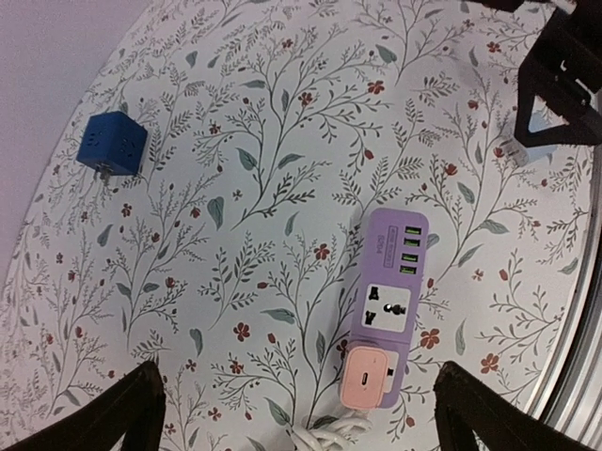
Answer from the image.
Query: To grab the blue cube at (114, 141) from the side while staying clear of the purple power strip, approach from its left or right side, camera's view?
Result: Left
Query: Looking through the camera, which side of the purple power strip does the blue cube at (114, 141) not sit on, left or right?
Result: Right
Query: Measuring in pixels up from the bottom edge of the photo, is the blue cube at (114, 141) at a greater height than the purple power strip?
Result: Yes
